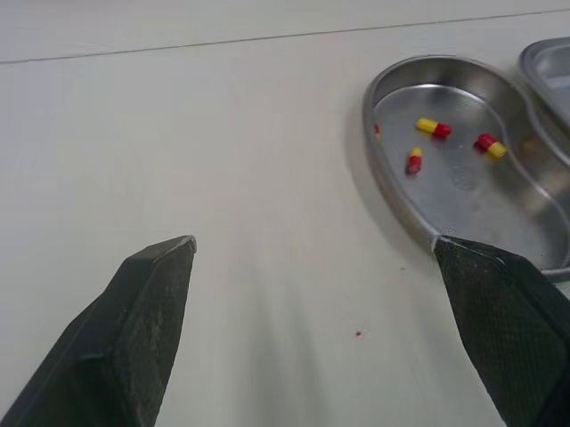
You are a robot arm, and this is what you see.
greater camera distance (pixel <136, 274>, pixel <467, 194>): Pixel <467, 194>
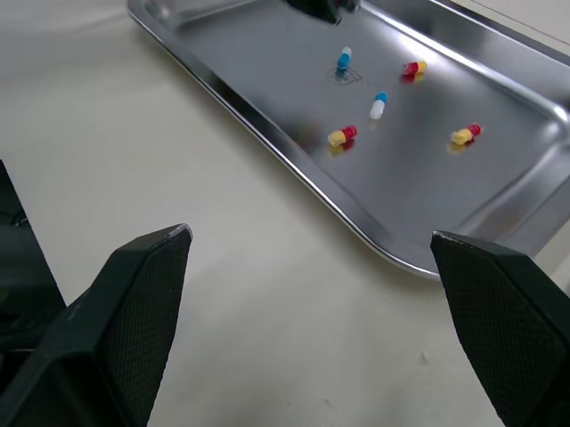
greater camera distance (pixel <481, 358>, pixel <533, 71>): Pixel <533, 71>
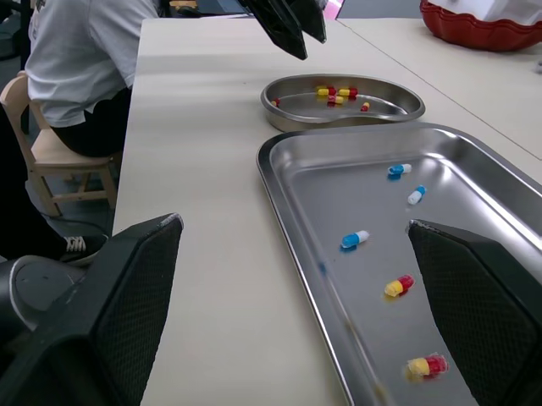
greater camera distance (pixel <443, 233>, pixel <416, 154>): Pixel <416, 154>
